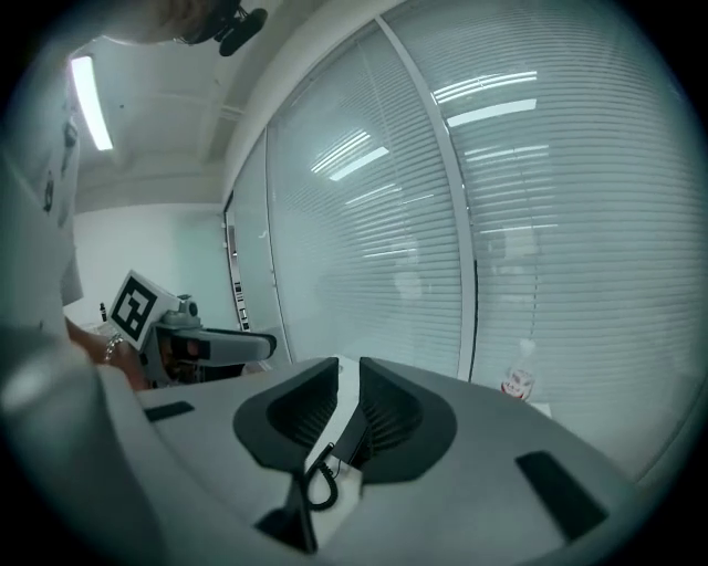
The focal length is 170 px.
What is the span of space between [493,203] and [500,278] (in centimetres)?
18.3

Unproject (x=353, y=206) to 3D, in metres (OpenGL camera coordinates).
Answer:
(-0.006, 0.278, -0.596)

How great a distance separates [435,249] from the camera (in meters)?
0.443

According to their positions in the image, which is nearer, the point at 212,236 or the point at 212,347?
the point at 212,347

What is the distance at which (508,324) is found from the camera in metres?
0.333

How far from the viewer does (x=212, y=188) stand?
2118 millimetres

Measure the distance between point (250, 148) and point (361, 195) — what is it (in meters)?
1.479

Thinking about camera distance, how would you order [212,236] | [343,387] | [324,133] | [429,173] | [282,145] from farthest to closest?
[212,236]
[282,145]
[324,133]
[343,387]
[429,173]

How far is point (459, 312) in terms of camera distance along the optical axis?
16.65 inches

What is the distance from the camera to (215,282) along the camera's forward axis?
223.7 centimetres

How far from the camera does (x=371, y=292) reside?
24.02 inches

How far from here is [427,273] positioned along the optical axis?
47.0cm

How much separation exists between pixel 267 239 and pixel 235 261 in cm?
188.5

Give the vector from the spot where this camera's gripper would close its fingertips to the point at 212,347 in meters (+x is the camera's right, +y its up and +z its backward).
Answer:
(-0.138, -0.016, -0.027)

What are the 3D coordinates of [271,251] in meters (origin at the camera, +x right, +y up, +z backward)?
(-0.564, 0.193, -1.054)

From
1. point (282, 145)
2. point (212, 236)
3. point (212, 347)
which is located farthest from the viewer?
point (212, 236)

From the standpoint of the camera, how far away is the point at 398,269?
1.730ft

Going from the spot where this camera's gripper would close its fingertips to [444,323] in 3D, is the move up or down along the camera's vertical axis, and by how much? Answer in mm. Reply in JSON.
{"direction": "down", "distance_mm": 77}

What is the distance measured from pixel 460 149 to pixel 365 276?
1.643ft

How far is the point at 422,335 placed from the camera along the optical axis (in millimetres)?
508

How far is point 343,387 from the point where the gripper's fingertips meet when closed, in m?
0.522

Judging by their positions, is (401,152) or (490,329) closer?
(490,329)

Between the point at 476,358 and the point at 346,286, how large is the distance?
1.698 ft

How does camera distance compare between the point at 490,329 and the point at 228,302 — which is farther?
the point at 228,302

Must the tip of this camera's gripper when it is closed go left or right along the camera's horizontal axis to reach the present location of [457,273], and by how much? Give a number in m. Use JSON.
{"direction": "right", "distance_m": 0.286}

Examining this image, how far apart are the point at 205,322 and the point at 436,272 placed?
3.173m

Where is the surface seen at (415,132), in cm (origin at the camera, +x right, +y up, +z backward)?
(18.5, 45.4, -39.6)
